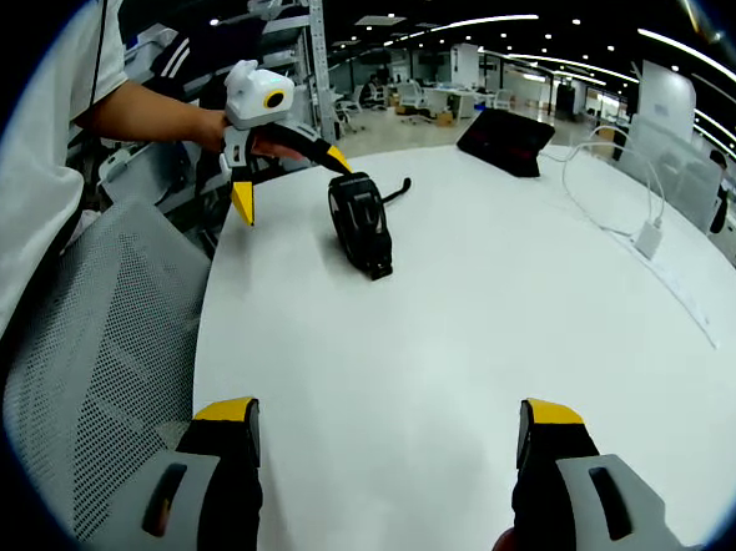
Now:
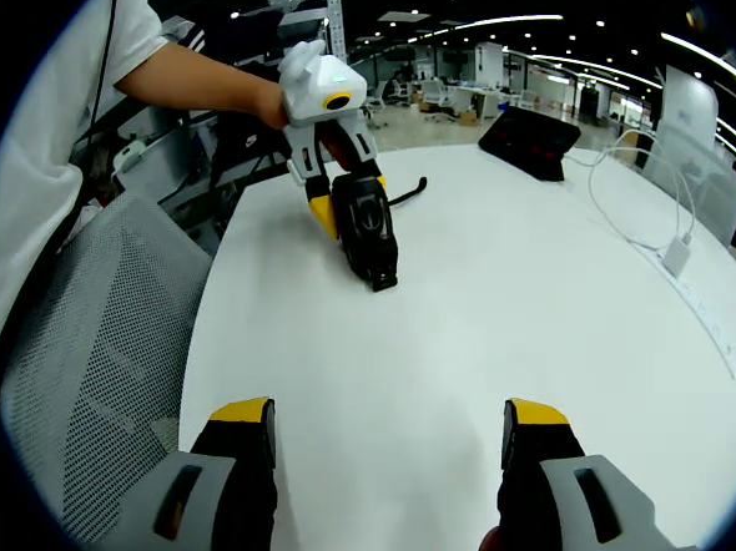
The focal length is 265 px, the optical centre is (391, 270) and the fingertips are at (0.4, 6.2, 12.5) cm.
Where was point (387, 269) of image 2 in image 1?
[382, 260]
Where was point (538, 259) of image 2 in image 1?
[518, 248]
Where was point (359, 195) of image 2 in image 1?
[356, 193]
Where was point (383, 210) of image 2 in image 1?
[378, 206]
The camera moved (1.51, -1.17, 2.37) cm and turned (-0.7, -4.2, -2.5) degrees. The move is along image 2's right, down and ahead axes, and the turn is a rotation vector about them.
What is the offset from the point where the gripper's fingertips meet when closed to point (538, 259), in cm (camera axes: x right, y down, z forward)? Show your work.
Same point in image 1: (518, 248)
Lens distortion: too large to triangulate
Estimated depth: about 25.3 cm
Right of the camera: about 15.8 cm
Down from the camera: about -1.1 cm
From the fingertips = (right, down, depth) - fingertips = (15.8, -1.1, 25.3) - (0.4, 6.2, 12.5) = (15.4, -7.3, 12.8) cm
Between the fingers? no
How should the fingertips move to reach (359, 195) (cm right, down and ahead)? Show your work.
Same point in image 1: (356, 193)
Lens distortion: small
Without the rotation = (356, 193) rotated by (0.7, 4.2, 2.5) degrees = (379, 189)
Parallax in x = 379 - 359 = 20 px
Pixels from centre = 379 - 391 = -12 px
Depth = (focal length * move right - pixels from centre * move ahead) / parallax = (265 * 1.51 - (-12) * 2.37) / 20 = (400.15 - (-28.44)) / 20 = 428.59 / 20 = 21.4 cm
Right of the camera: about -2.6 cm
Down from the camera: about -6.3 cm
From the fingertips = (right, down, depth) - fingertips = (-2.6, -6.3, 21.4) - (0.4, 6.2, 12.5) = (-3.0, -12.5, 8.9) cm
Between the fingers? no
